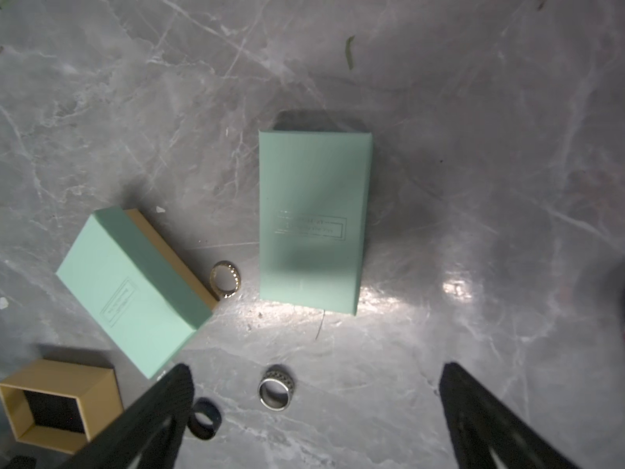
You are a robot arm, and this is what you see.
The estimated distance from the loose mint-green lid at (313, 221) to the spot at (289, 367) is 93 mm.
The closed mint-green box at (132, 293) lies at roughly 141 mm from the camera.
The distance separating the closed mint-green box at (132, 293) and the spot at (138, 168) is roughly 69 mm.
Of the two, the spot at (283, 56) and the spot at (70, 118), the farther is the spot at (70, 118).
